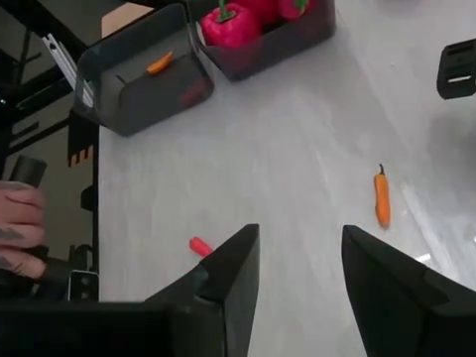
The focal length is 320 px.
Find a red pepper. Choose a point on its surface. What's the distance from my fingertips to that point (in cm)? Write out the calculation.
Where the fingertips would meet: at (303, 234), depth ~ 10.9 cm
Red pepper: at (230, 25), depth ~ 41.9 cm
Ahead = object depth - fingertip depth = 41.9 - 10.9 = 31.0 cm
Right of the fingertips ~ -6.6 cm
Down from the fingertips ~ -22.1 cm
Total distance = sqrt(ahead**2 + right**2 + down**2) = sqrt(31.0**2 + (-6.6)**2 + (-22.1)**2) = 38.6 cm
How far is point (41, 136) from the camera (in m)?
2.13
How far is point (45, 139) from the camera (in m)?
2.09
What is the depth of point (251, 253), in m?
0.08
